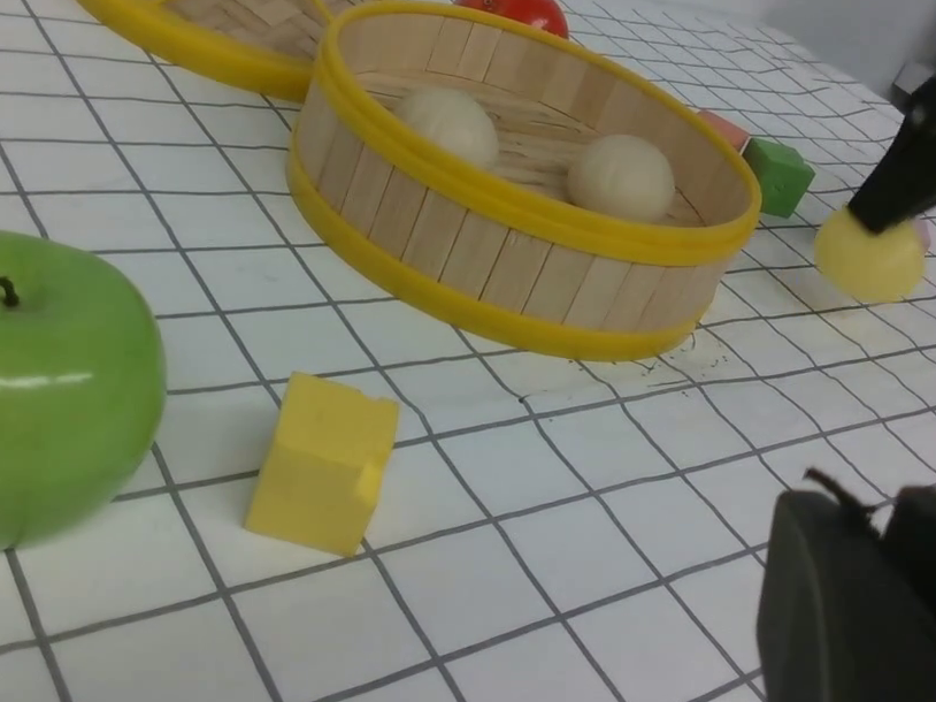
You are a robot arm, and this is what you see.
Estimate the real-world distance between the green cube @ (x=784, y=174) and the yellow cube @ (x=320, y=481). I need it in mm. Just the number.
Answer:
436
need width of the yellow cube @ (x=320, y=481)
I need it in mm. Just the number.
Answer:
33
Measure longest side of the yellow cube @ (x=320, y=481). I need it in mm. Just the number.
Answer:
47
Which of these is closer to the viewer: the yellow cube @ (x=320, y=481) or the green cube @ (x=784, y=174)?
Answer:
yellow cube
